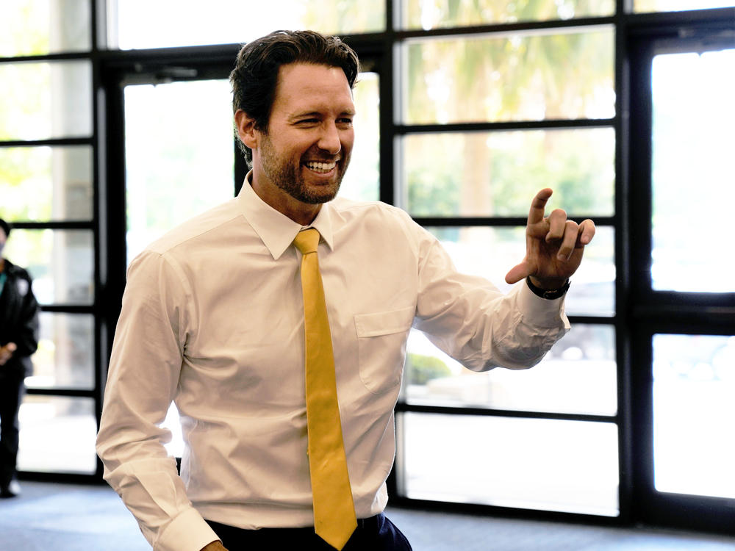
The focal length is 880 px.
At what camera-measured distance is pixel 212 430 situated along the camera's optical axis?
4.85ft

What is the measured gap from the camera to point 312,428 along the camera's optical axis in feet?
4.78

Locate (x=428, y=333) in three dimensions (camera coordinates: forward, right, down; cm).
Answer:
(175, 12, 11)

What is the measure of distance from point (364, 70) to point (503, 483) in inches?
84.0

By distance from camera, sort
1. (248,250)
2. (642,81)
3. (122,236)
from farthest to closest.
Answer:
(122,236) → (642,81) → (248,250)

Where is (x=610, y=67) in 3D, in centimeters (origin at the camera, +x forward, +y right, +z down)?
(394, 109, -93)

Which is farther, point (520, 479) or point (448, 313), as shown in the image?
point (520, 479)

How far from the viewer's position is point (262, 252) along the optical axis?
1533 millimetres

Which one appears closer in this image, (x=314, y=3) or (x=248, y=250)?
(x=248, y=250)

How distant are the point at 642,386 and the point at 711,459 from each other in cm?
44

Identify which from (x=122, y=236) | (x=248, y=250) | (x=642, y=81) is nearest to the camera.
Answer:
(x=248, y=250)

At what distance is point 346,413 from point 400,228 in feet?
1.26

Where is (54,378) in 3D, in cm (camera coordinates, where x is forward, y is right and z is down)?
(494, -176, 58)

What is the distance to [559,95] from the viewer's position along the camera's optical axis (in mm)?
4039

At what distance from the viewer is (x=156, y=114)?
15.7ft

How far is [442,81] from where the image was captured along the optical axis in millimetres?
4250

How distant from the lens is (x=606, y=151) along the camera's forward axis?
3994 mm

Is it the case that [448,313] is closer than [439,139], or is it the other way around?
[448,313]

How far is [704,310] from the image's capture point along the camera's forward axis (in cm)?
388

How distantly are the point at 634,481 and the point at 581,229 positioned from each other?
299 centimetres

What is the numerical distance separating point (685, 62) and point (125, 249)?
3.03 metres

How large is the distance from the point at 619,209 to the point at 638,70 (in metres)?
0.64

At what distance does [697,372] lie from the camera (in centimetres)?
393
